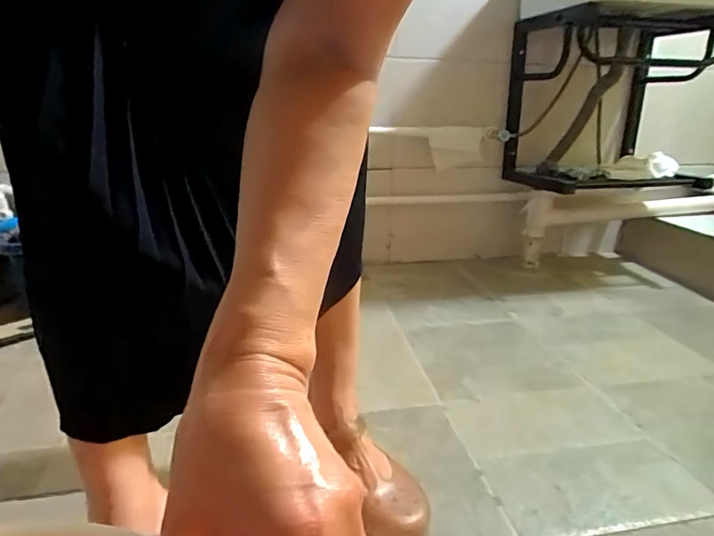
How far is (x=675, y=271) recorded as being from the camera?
132.7 centimetres

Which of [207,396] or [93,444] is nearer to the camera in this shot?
[207,396]

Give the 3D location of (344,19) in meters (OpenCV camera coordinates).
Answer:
(-0.008, -0.148, 0.295)

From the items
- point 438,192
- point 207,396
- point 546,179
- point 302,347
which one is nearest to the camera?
point 207,396

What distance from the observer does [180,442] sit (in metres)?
0.22

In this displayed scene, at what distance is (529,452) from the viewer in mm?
754

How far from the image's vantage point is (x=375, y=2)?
294 mm

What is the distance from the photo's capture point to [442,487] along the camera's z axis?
2.201 feet

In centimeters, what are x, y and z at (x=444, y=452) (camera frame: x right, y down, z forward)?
(13.1, 27.6, 72.8)

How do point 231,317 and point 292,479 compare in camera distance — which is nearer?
point 292,479

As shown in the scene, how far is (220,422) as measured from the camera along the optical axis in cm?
21.3

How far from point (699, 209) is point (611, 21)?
59.2 cm

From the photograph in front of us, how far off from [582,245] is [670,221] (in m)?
0.26

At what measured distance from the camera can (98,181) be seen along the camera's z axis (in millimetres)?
403

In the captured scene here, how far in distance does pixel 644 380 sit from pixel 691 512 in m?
0.41

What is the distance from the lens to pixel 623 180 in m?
1.27

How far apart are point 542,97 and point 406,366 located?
0.84m

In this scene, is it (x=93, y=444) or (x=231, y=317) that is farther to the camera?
(x=93, y=444)

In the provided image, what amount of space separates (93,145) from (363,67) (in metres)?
0.23

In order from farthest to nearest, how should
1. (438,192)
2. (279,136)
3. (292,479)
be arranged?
(438,192), (279,136), (292,479)

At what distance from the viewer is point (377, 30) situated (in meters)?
0.30

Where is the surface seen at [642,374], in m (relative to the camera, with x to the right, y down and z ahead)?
(0.585, 0.218, 0.980)
